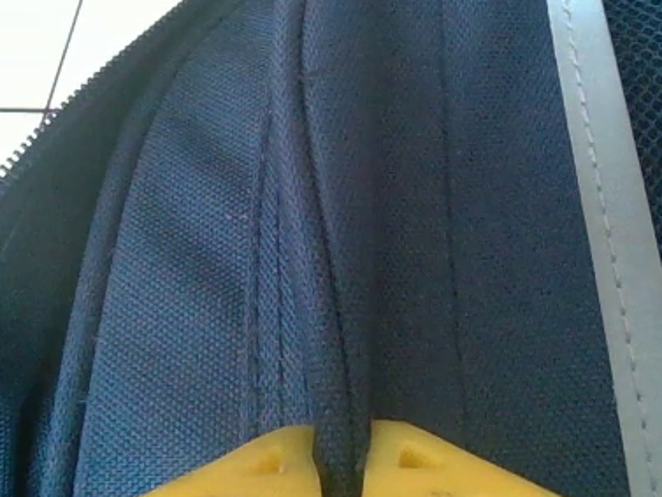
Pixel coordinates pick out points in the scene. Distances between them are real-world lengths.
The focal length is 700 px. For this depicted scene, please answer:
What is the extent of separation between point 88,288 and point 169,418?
29 millimetres

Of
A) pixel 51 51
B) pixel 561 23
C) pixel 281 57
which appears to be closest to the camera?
pixel 281 57

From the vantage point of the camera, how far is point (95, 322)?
0.406 ft

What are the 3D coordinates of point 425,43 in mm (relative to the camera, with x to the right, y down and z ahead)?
(17, -38, 125)

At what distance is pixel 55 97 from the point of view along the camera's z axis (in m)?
0.44

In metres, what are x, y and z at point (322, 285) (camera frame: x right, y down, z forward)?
(-0.001, 0.005, 0.091)

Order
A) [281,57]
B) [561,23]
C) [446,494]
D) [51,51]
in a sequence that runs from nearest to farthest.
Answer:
[446,494]
[281,57]
[561,23]
[51,51]

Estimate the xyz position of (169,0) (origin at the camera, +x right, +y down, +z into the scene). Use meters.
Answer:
(-0.099, -0.152, 0.416)

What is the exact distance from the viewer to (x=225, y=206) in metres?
0.12

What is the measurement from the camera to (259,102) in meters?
0.12

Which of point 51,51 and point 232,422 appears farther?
point 51,51

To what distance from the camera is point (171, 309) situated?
0.12 m

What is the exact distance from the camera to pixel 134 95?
0.427 feet

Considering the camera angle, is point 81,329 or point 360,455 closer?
point 360,455

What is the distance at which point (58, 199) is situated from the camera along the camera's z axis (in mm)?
125

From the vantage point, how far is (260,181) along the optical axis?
0.12 metres

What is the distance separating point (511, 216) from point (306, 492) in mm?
68

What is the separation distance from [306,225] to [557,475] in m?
0.06

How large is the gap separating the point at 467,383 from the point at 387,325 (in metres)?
0.02

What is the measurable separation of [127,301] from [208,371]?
2.0cm

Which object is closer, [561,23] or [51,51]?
[561,23]

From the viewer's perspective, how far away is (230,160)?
0.12 meters

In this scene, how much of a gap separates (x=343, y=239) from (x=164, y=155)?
0.161 ft
